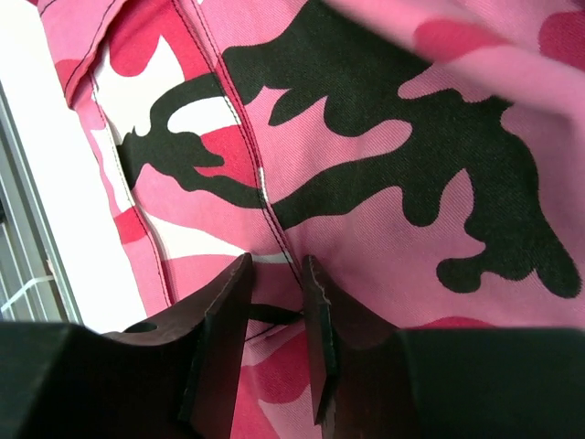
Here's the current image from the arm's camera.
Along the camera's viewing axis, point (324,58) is 12.3 cm out.
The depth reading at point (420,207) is 11.2 cm.
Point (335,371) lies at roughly 6.8 cm from the camera.
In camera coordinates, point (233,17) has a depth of 14.0 cm.
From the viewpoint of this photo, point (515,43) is 9.6 cm away.
